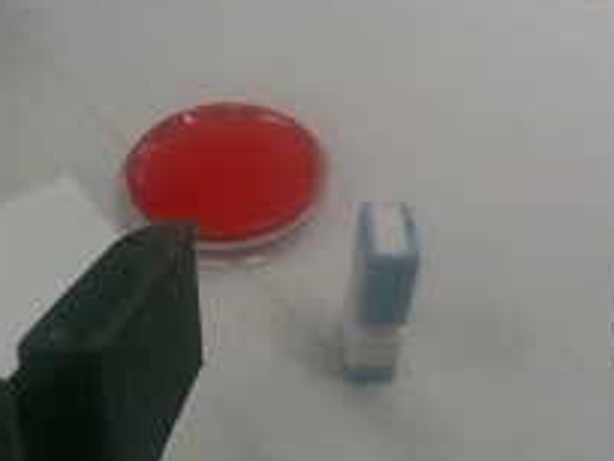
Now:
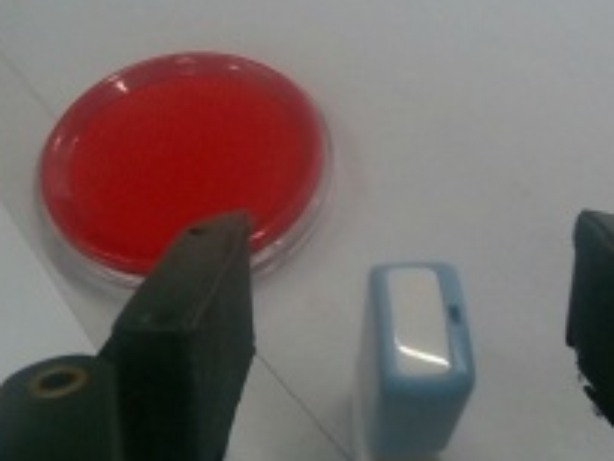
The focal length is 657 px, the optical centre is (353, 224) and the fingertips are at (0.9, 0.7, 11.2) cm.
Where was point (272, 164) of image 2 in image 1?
[285, 177]
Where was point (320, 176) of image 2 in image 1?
[320, 186]
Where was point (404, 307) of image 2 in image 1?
[381, 226]
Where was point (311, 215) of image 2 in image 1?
[313, 211]
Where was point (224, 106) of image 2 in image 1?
[250, 140]
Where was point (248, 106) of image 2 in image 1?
[265, 140]
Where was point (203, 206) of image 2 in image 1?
[235, 203]
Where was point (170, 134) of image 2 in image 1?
[213, 156]
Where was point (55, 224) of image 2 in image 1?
[138, 213]
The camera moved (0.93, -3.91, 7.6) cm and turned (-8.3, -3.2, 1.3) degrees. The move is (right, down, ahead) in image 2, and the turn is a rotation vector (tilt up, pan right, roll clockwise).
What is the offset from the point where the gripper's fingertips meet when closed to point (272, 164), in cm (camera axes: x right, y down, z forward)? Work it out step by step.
In image 1: (285, 177)
Lens distortion: small
Corrected for the turn = (285, 177) rotated by (8.3, 3.2, -1.3) degrees = (319, 81)
Shift in y = 81 - 164 = -83 px
Pixels from centre = 81 - 224 = -143 px
Depth = (focal length * move down - pixels from centre * move ahead) / shift = (657 * (-3.91) - (-143) * 7.6) / (-83) = (-2568.87 - (-1086.8)) / (-83) = -1482.07 / (-83) = 17.9 cm
Right of the camera = (x - centre x) * depth / focal length = (272 - 353) * 17.9 / 657 = -2.2 cm
Down from the camera = (y - centre y) * depth / focal length = (164 - 224) * 17.9 / 657 = -1.6 cm
Offset = (right, down, depth) - fingertips = (-2.2, -1.6, 17.9) - (0.9, 0.7, 11.2) = (-3.1, -2.3, 6.7) cm
Would closing now pinch that exact spot? no
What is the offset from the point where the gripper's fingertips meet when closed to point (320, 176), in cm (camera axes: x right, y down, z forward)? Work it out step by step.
In image 1: (320, 186)
Lens distortion: small
Corrected for the turn = (320, 186) rotated by (8.3, 3.2, -1.3) degrees = (355, 89)
Shift in y = 89 - 176 = -87 px
Pixels from centre = 89 - 224 = -135 px
Depth = (focal length * move down - pixels from centre * move ahead) / shift = (657 * (-3.91) - (-135) * 7.6) / (-87) = (-2568.87 - (-1026)) / (-87) = -1542.87 / (-87) = 17.7 cm
Right of the camera = (x - centre x) * depth / focal length = (320 - 353) * 17.7 / 657 = -0.9 cm
Down from the camera = (y - centre y) * depth / focal length = (176 - 224) * 17.7 / 657 = -1.3 cm
Offset = (right, down, depth) - fingertips = (-0.9, -1.3, 17.7) - (0.9, 0.7, 11.2) = (-1.8, -2.0, 6.5) cm
Would closing now pinch that exact spot? no
